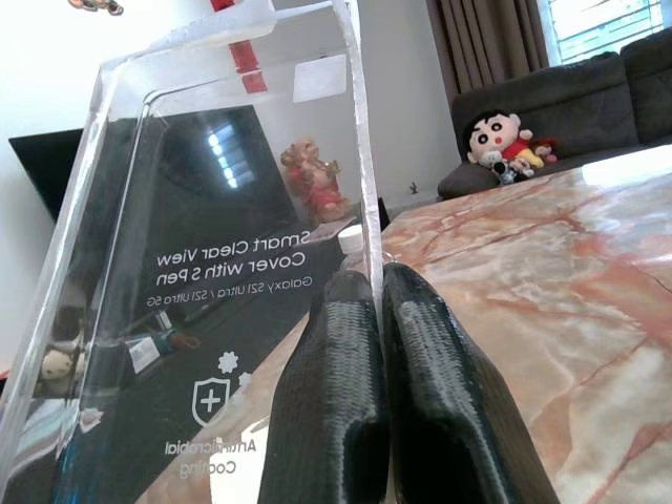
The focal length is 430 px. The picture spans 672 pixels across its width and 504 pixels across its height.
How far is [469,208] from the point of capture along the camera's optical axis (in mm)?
817

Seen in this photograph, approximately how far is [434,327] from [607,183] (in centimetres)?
74.1

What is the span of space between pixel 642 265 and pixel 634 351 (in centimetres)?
14.5

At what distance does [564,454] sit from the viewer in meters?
0.25

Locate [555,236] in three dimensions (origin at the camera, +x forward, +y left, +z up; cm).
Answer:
(54.6, -28.0, 2.1)

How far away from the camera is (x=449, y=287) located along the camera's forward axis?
20.39 inches

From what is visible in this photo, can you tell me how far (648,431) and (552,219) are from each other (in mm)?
411

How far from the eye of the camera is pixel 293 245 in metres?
0.13

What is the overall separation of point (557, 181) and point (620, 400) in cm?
60.5

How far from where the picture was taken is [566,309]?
1.272 feet

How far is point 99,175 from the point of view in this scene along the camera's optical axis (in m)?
0.13

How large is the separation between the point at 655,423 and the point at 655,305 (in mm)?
136

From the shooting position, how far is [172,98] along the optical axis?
0.15m

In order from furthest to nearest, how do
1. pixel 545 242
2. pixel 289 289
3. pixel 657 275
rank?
pixel 545 242, pixel 657 275, pixel 289 289

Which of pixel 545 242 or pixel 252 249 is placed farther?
pixel 545 242

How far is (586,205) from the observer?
0.61 metres

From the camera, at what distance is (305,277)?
12.1cm

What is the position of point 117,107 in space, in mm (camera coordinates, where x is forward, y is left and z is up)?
(143, 75, 49)

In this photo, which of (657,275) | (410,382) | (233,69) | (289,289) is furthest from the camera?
(657,275)

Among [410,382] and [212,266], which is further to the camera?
[212,266]

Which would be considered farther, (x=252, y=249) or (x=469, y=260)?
(x=469, y=260)

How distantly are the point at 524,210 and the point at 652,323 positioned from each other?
15.37 inches

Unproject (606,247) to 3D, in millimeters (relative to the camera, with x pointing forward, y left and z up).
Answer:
(470, -297, 6)
